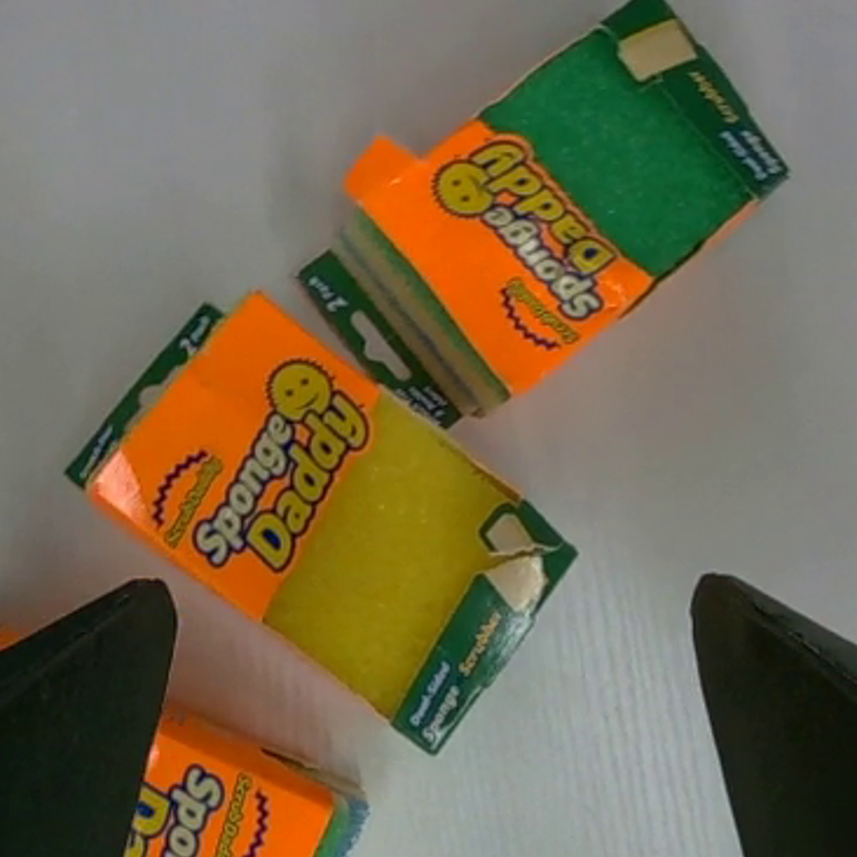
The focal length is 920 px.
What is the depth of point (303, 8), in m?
0.298
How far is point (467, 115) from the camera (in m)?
0.306
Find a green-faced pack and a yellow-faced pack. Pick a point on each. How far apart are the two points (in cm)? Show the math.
Green-faced pack: pixel (565, 190), depth: about 25.8 cm
Yellow-faced pack: pixel (319, 518), depth: about 24.1 cm
Gap in the image plane: about 11.4 cm
Depth gap = 25.8 - 24.1 = 1.7 cm
Total distance = sqrt(gap in the image plane^2 + depth gap^2) = sqrt(11.4^2 + 1.7^2) = 11.5 cm
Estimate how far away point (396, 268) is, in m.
0.253
